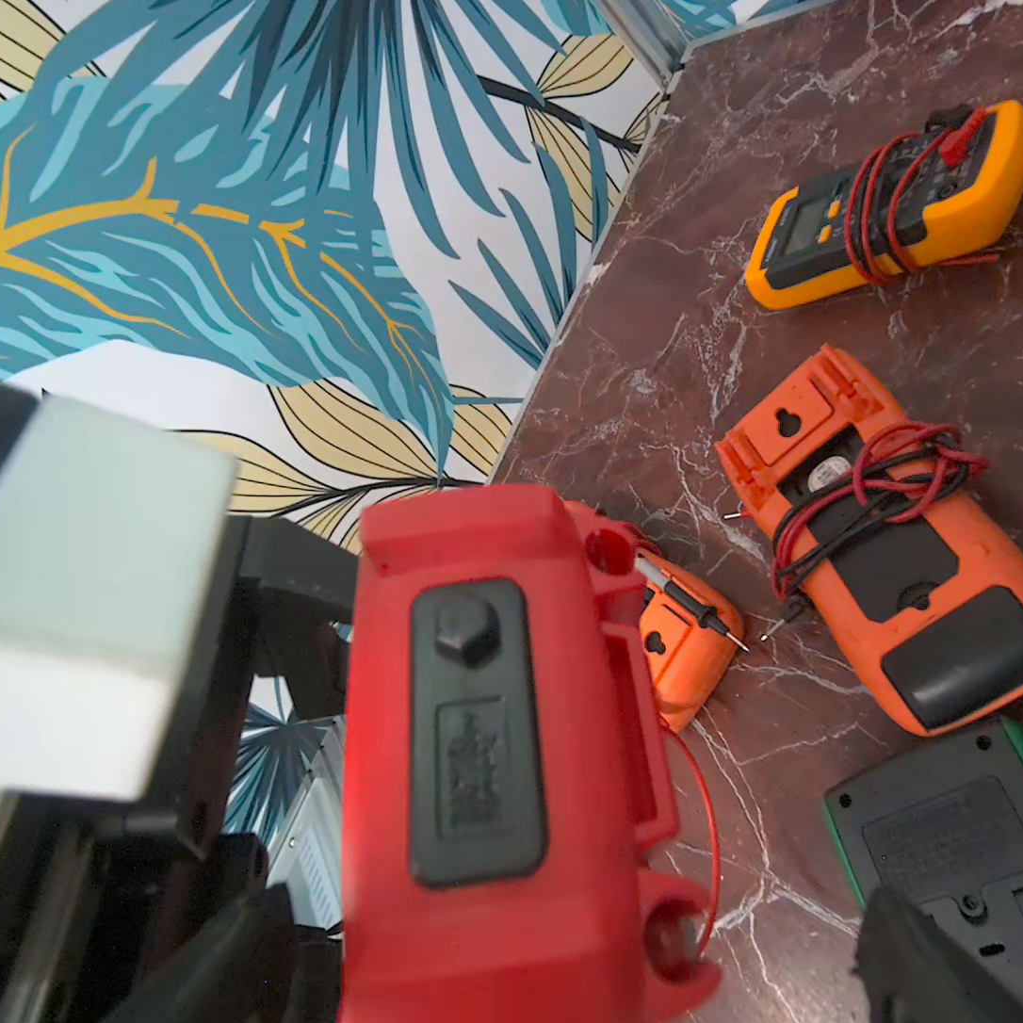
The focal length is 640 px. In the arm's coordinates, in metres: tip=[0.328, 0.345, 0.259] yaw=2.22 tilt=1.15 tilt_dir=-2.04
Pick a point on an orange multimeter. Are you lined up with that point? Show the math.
Orange multimeter: pixel (941, 609)
Spot straight below the gripper: (568, 919)
Offset right in the picture ≈ 0.020 m
Offset up in the picture ≈ 0.108 m
Picture right, in the arm's axes = (cos(yaw), sin(yaw)) = (cos(2.22), sin(2.22)) = (-0.605, 0.797)
Picture up, in the arm's axes = (-sin(yaw), cos(yaw)) = (-0.797, -0.605)
Move = offset right × picture right + offset up × picture up = 0.020 × (-0.605, 0.797) + 0.108 × (-0.797, -0.605) = (-0.098, -0.049) m
Target = tip + move = (0.328, 0.345) + (-0.098, -0.049) = (0.230, 0.296) m
Length of the move = √((-0.098)² + (-0.049)²) = 0.110 m
Lined up (within 0.02 m)? 0.110 ≥ 0.02, so no
